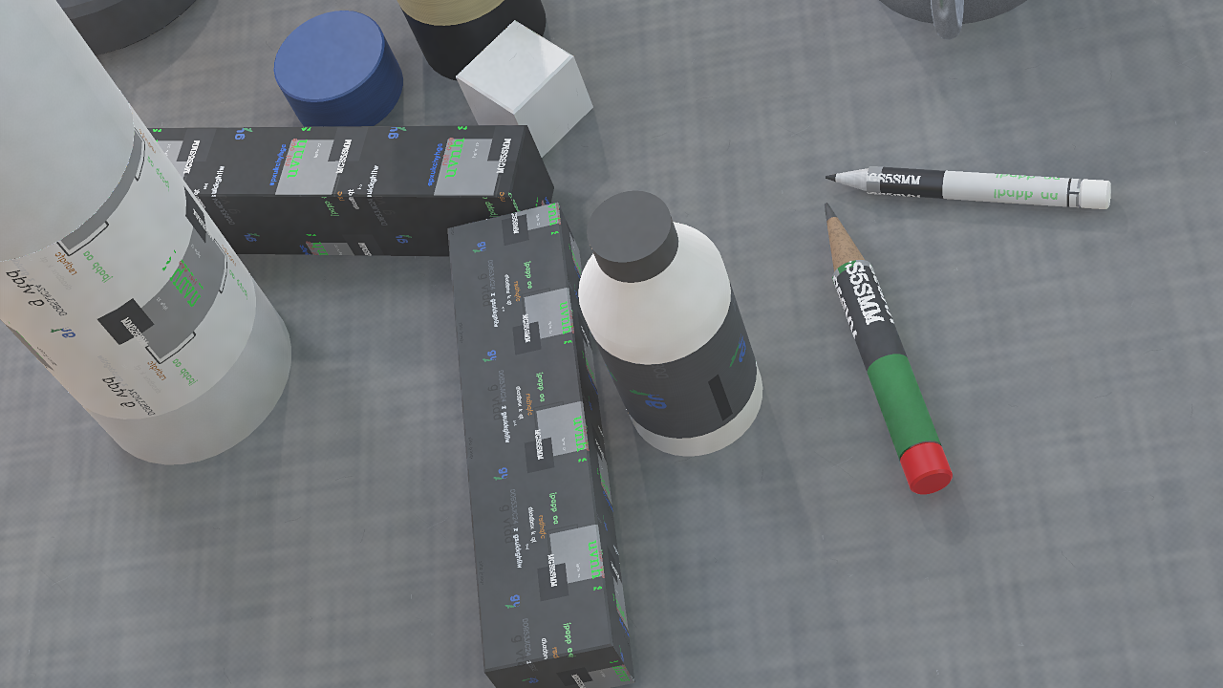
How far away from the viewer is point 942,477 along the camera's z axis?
70.5 centimetres

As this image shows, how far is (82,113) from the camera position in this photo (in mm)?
655

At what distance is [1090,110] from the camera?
31.02 inches

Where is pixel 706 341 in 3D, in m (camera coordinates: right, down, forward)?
(0.034, -0.001, 0.687)

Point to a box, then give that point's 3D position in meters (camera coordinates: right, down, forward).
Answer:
(355,183), at (-0.107, -0.067, 0.798)

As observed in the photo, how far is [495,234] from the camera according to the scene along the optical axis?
2.555 ft

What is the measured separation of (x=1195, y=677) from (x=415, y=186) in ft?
1.181

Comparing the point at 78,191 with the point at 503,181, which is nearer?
the point at 78,191

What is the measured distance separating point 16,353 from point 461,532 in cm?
24.0

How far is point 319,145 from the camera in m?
0.814

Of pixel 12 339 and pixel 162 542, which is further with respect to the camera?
pixel 12 339

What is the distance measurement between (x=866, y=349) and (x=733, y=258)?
0.081 meters

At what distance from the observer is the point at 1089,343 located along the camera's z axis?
2.402ft

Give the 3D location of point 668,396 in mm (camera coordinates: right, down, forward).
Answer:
(21, 19, 707)

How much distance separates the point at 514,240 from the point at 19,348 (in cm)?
24.3

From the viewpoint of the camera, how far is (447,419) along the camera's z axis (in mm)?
782

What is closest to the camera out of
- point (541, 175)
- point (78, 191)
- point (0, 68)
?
point (0, 68)

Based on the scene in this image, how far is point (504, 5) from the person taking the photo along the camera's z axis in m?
0.843
